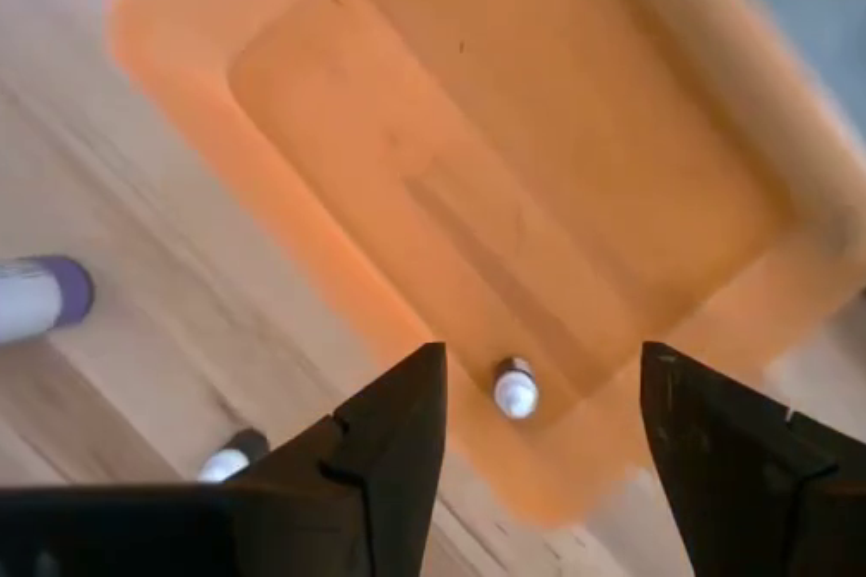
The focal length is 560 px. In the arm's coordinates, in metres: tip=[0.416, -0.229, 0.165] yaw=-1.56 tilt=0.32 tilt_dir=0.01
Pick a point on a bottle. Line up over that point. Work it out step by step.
Bottle: at (18, 298)
Where the gripper would land: (516, 293)
Error right in the picture ≈ -0.202 m
Error up in the picture ≈ 0.002 m
Picture right, in the arm's axes = (cos(yaw), sin(yaw)) = (cos(-1.56), sin(-1.56)) = (0.011, -1.000)
Picture up, in the arm's axes = (-sin(yaw), cos(yaw)) = (1.000, 0.011)
Move = error right * picture right + error up * picture up = -0.202 * (0.011, -1.000) + 0.002 * (1.000, 0.011) = (0.000, 0.202) m
New position = tip + move = (0.416, -0.229) + (0.000, 0.202) = (0.416, -0.027) m
Length of the move = sqrt(0.000^2 + 0.202^2) = 0.202 m
Already lined up (within 0.02 m)? 0.202 >= 0.02, so no
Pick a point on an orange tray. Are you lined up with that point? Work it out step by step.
Orange tray: at (527, 138)
Where the gripper would land: (516, 293)
Error right in the picture ≈ 0.005 m
Error up in the picture ≈ 0.074 m
Picture right, in the arm's axes = (cos(yaw), sin(yaw)) = (cos(-1.56), sin(-1.56)) = (0.011, -1.000)
Picture up, in the arm's axes = (-sin(yaw), cos(yaw)) = (1.000, 0.011)
Move = error right * picture right + error up * picture up = 0.005 * (0.011, -1.000) + 0.074 * (1.000, 0.011) = (0.074, -0.004) m
New position = tip + move = (0.416, -0.229) + (0.074, -0.004) = (0.490, -0.233) m
Length of the move = sqrt(0.074^2 + (-0.004)^2) = 0.074 m
Lined up (within 0.02 m)? 0.074 >= 0.02, so no
